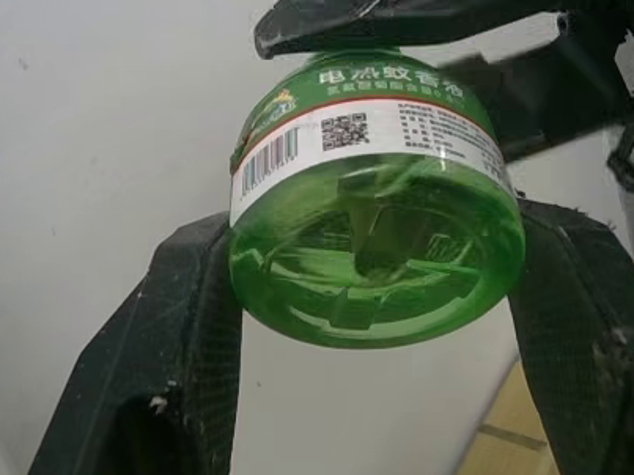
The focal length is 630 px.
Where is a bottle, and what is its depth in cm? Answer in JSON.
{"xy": [378, 239], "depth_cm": 8.2}
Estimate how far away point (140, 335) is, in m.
0.07
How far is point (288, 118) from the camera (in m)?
0.09
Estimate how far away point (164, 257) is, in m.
0.08
